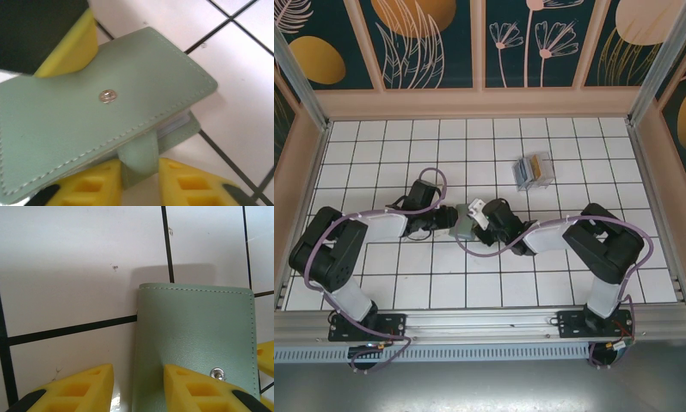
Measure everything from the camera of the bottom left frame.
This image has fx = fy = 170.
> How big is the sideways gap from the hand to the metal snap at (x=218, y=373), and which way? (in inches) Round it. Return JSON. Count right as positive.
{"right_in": 2}
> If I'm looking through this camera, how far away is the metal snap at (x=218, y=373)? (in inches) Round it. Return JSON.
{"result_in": 4}
